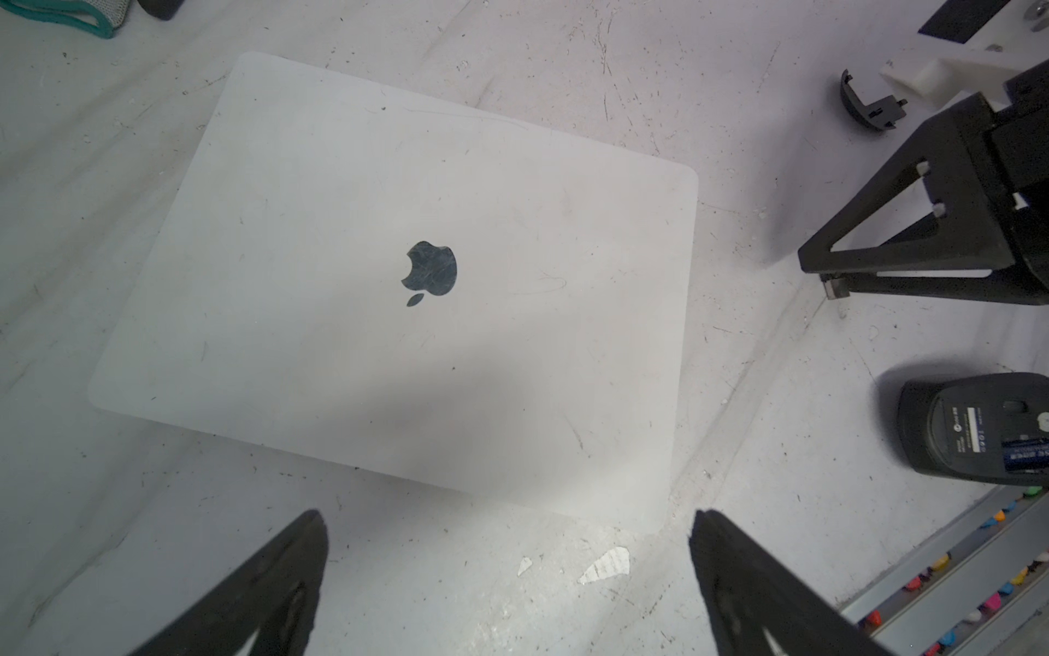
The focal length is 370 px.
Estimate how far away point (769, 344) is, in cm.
23.5
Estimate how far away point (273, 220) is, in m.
0.212
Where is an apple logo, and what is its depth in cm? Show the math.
Pixel: (431, 276)
Opposite edges: (411, 264), (457, 273)
Span in the image = √((457 - 411)² + (273 - 264)²) = 47 px
Real span ≈ 2.7 cm
Distance from the camera = focal length · real span / span in the image = 370 · 2.7 / 47 = 21.3 cm
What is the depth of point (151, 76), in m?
0.236
